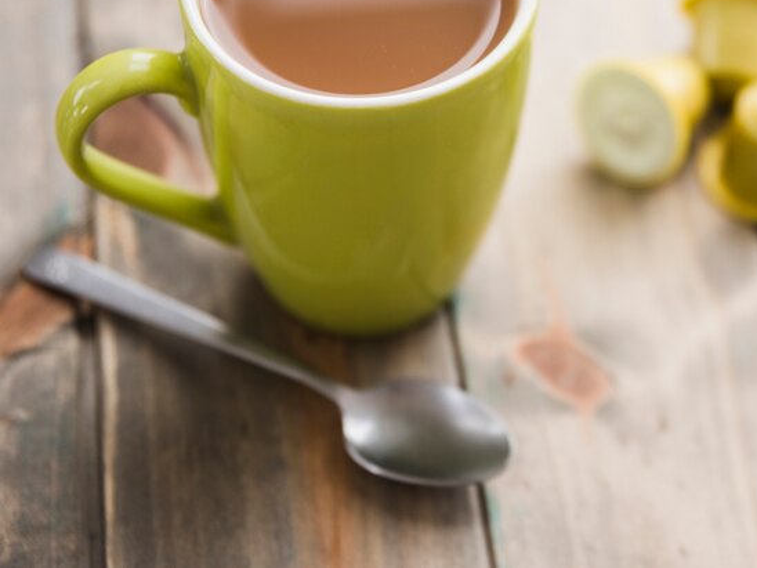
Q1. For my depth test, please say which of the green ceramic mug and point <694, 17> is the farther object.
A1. point <694, 17>

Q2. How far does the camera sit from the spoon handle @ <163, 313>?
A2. 47.1 cm

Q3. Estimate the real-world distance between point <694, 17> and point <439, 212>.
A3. 12.6 cm

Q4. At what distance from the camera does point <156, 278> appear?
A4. 48.6 cm

